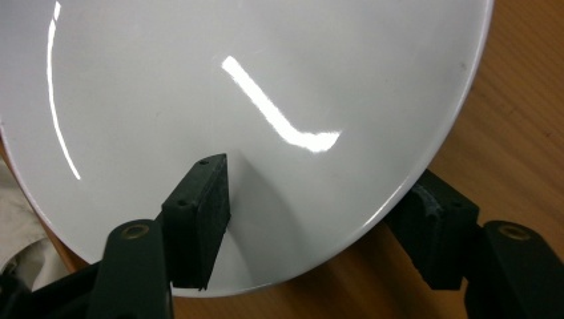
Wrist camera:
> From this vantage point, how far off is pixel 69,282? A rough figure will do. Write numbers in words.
sixty-two millimetres
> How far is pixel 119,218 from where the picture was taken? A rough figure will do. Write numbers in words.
one hundred three millimetres
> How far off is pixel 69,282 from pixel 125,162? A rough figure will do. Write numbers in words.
fifty-seven millimetres
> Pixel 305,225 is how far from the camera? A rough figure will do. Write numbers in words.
eighty-two millimetres
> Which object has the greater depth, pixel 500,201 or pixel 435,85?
pixel 500,201
